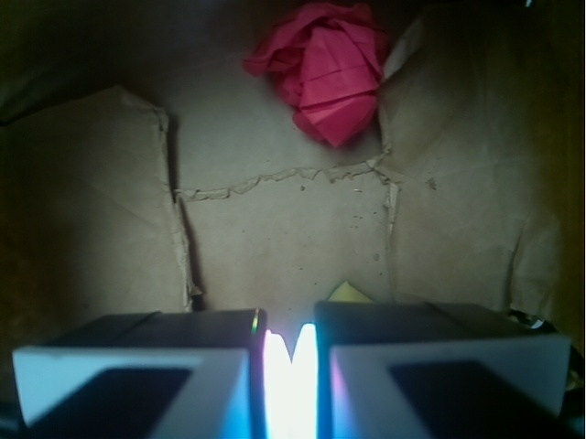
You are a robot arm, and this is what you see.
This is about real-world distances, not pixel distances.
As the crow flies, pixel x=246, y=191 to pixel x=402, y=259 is 8.6 centimetres.
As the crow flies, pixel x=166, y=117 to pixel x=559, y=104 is 17.3 centimetres.
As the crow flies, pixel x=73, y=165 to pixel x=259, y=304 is 12.5 centimetres.
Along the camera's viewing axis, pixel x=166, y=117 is 14.3 centimetres out.
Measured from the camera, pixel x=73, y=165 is 15.7 centimetres away.
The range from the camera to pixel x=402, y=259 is 15.2 centimetres.
